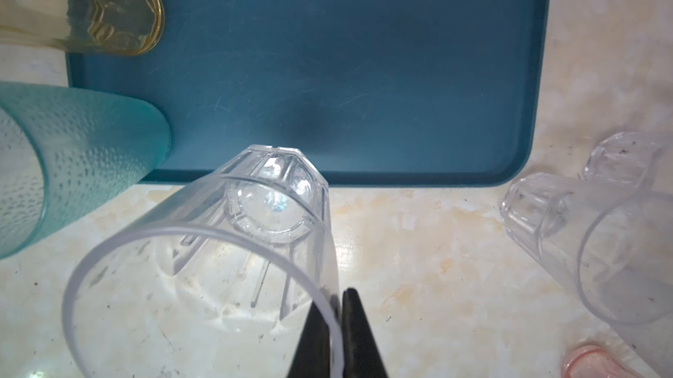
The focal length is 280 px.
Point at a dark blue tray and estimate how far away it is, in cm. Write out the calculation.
Position in the image: (353, 36)
Edge pixels: (153, 50), (542, 50)
Apparent size = 542 - 153 = 389 px
Physical size: about 32.7 cm
Distance = focal length * physical size / apparent size = 280 * 32.7 / 389 = 23.5 cm
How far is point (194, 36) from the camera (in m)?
0.225
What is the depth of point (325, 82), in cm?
23.5
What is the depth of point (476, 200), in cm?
25.7
